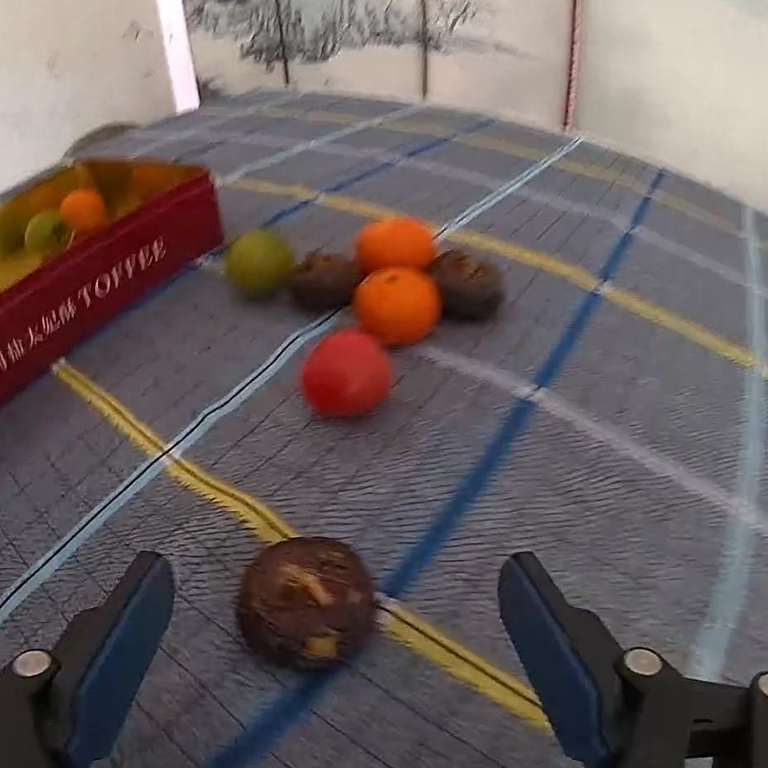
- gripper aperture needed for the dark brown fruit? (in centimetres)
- Approximately 3.8 cm
